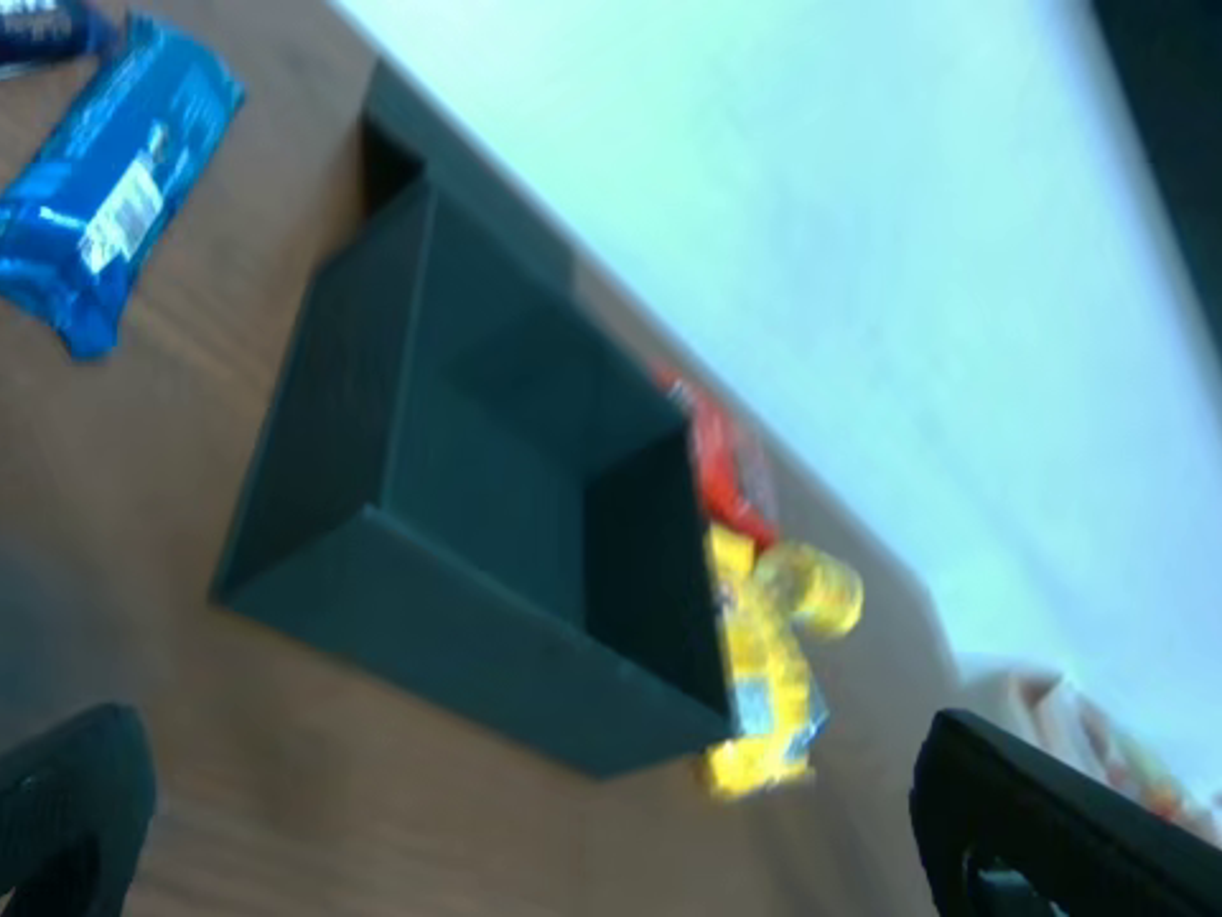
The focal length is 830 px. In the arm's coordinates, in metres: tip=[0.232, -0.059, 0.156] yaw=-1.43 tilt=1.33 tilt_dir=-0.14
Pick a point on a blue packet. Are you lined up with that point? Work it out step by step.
Blue packet: at (57, 243)
Spot straight below the gripper: left of the image
Offset right in the image ≈ -0.059 m (measured in the arm's xy plane; from this camera angle, the point appears right of the landing spot)
Offset up in the image ≈ 0.167 m
Image right, in the arm's axes = (cos(yaw), sin(yaw)) = (cos(-1.43), sin(-1.43)) = (0.140, -0.990)
Image up, in the arm's axes = (-sin(yaw), cos(yaw)) = (0.990, 0.140)
Move = offset right × image right + offset up × image up = -0.059 × (0.140, -0.990) + 0.167 × (0.990, 0.140) = (0.157, 0.082) m
Goal = tip + move = (0.232, -0.059) + (0.157, 0.082) = (0.389, 0.023) m
Length of the move = √(0.157² + 0.082²) = 0.177 m
Lined up (within 0.02 m)? 0.177 ≥ 0.02, so no
